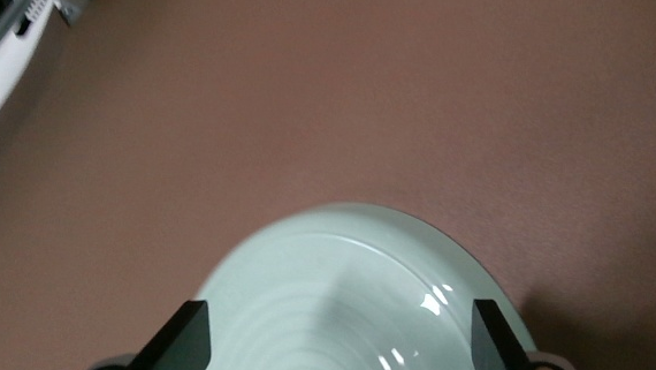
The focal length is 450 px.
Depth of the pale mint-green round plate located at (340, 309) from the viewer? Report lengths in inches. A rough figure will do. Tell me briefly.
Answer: 7in, roughly.
